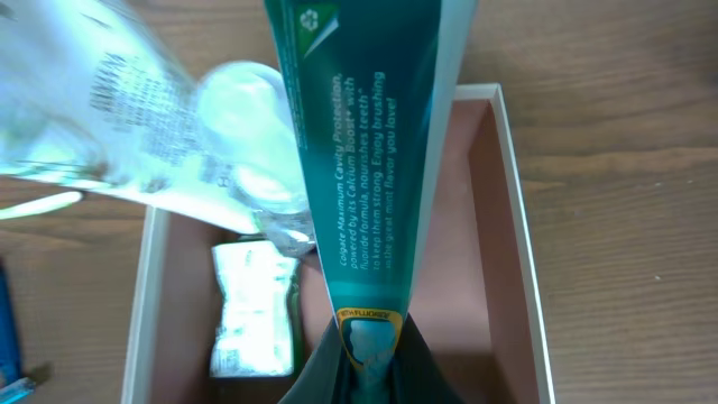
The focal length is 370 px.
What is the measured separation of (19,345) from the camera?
10.69 inches

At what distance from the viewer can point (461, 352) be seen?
24.0 centimetres

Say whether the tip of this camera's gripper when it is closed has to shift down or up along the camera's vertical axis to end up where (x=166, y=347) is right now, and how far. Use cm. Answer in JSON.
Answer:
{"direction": "down", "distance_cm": 4.3}

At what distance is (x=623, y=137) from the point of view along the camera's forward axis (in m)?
0.269

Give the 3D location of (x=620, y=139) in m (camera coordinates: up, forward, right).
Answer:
(0.047, 0.269, 0.193)

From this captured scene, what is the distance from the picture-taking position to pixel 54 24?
0.101 metres

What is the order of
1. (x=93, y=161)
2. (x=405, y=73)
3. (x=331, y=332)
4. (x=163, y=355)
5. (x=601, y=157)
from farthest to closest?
1. (x=601, y=157)
2. (x=163, y=355)
3. (x=93, y=161)
4. (x=331, y=332)
5. (x=405, y=73)

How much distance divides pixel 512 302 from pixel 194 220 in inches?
7.53

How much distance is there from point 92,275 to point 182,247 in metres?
0.130

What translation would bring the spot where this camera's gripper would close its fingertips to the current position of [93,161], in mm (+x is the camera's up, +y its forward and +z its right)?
(47, 15, -81)

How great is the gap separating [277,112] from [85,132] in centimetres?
5.7

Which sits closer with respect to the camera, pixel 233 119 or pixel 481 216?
pixel 233 119

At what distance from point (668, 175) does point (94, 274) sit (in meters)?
0.436

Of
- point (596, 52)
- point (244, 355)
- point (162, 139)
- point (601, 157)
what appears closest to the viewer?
point (162, 139)

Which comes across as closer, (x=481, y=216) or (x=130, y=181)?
(x=130, y=181)

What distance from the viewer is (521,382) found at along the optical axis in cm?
18.3

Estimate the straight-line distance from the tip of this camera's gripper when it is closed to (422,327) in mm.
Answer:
165

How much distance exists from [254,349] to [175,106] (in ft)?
0.499

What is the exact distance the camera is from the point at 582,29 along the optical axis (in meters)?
0.297

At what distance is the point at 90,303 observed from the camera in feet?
0.903

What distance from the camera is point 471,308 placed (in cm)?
24.7

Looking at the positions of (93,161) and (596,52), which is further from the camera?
(596,52)

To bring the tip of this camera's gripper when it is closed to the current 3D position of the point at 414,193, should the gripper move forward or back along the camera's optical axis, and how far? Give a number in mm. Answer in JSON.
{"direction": "back", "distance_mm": 45}

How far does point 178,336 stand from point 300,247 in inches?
3.81

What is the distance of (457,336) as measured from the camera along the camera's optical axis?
243 millimetres

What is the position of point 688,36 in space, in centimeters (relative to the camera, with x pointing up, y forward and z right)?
(13.2, 28.6, 25.8)

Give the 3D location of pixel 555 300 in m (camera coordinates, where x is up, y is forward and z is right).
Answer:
(-0.066, 0.245, 0.131)
